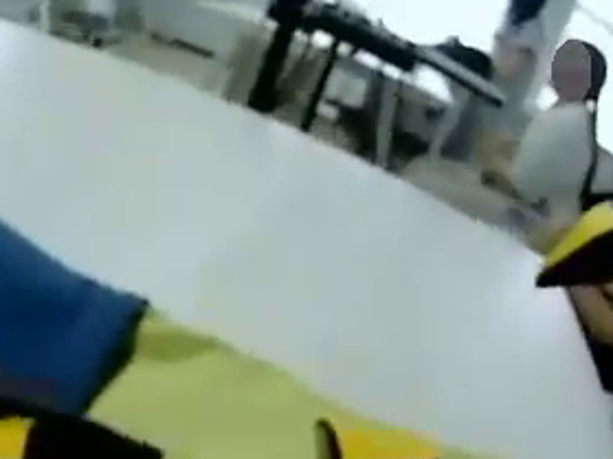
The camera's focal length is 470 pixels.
Give me the depth of point (x=486, y=280).
[A] 59.5 centimeters
[B] 36.0 centimeters
[C] 98.4 centimeters
[D] 162.6 centimeters
=> B
Is point (x=376, y=251) further away from the camera than point (x=249, y=143)?
[A] Yes
[B] No
=> B
Along the viewing direction, how far away is point (x=295, y=146)?
[A] 91.7 centimeters
[B] 45.2 centimeters
=> B
